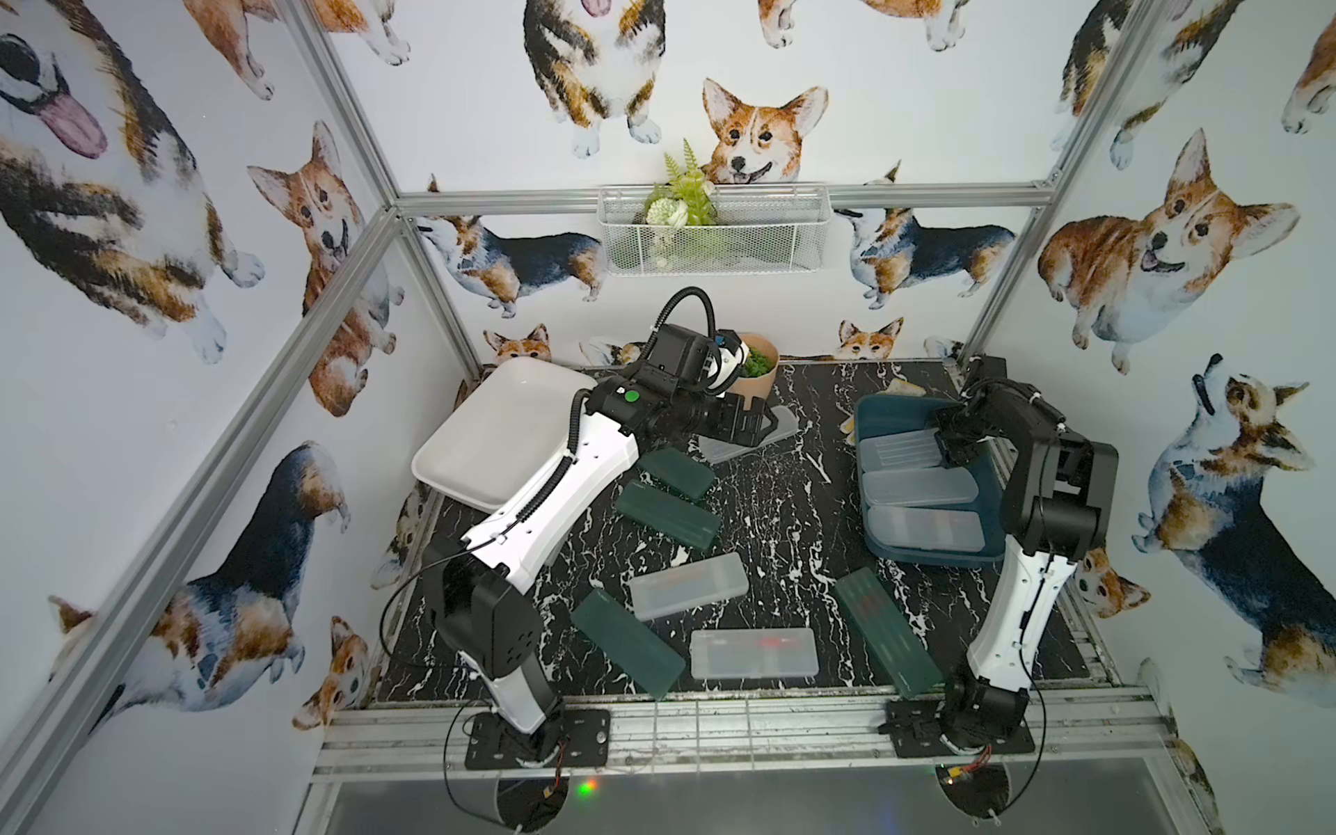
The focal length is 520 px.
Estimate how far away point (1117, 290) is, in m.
0.85
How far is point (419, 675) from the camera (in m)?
0.82
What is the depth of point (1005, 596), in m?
0.63
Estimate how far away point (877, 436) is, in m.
1.06
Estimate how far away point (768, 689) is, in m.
0.80
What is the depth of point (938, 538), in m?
0.93
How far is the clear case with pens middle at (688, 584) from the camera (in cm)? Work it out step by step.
Real span ~ 20.0 cm
Edges: (631, 599), (746, 568)
Span in the image = sqrt((746 - 631)**2 + (599 - 568)**2) = 119 px
Depth = focal length * real span / span in the image = 520 * 20.0 / 119 = 87.4 cm
